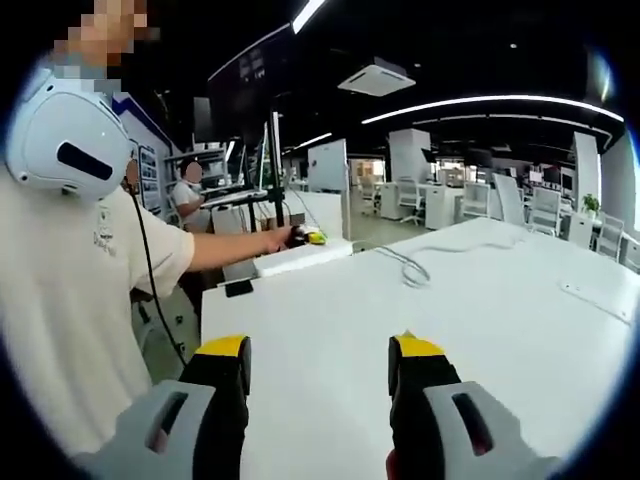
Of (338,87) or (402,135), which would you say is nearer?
(338,87)

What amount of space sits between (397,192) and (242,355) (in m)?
4.282

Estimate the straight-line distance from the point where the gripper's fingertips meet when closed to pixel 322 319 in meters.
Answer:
0.148

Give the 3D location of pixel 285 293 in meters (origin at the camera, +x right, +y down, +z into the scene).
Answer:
(-0.056, 0.083, 0.339)

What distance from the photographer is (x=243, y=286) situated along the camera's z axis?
36.2 cm

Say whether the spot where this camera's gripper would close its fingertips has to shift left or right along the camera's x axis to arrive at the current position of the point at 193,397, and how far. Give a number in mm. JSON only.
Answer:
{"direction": "left", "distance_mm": 55}

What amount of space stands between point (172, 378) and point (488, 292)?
4.687ft

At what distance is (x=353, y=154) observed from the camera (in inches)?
193.99

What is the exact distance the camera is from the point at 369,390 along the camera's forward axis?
155mm

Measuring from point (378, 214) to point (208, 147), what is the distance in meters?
4.282

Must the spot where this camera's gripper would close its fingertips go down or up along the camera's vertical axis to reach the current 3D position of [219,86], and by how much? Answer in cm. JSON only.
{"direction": "up", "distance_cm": 86.6}

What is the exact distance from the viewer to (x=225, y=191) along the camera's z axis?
3.490ft

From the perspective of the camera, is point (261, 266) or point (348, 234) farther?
point (348, 234)

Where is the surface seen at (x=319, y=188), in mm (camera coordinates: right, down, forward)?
(0, -738, 2765)

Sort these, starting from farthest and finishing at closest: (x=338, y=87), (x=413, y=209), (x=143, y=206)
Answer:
(x=413, y=209) → (x=338, y=87) → (x=143, y=206)

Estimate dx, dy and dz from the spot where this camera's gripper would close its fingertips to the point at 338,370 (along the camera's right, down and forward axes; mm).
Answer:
(8, 73, 56)

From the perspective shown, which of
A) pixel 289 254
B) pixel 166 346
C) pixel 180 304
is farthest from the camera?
pixel 180 304

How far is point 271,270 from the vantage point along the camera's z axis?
41.1cm

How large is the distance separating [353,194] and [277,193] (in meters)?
4.602

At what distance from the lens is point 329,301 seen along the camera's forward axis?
31.0 centimetres

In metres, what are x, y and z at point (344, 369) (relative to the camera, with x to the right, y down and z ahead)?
(0.025, 0.127, 0.184)

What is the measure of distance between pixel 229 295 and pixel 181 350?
46.53 inches

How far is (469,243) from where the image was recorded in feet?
1.633

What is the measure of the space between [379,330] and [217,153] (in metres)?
4.998

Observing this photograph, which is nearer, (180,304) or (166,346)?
(166,346)

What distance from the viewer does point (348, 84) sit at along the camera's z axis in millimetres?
2643

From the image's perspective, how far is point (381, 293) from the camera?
320mm
